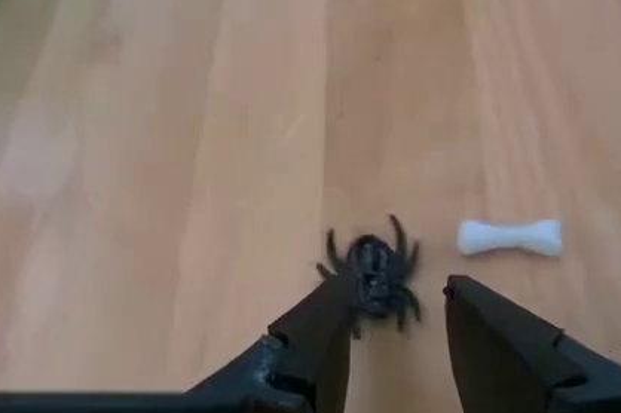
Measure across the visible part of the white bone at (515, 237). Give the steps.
True span ≈ 2.5 cm
Opposite edges: (458, 237), (562, 237)
Span in the image = 562 - 458 = 104 px
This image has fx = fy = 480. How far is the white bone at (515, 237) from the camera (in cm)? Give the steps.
Distance from the camera = focal length × true span / span in the image = 480 × 2.5 / 104 = 11.5 cm
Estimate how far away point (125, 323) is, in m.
0.14
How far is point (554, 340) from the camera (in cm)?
7.1
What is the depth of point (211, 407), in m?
0.04
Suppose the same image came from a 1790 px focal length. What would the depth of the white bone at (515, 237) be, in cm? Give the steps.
Distance from the camera = focal length × true span / span in the image = 1790 × 2.5 / 104 = 43.0 cm
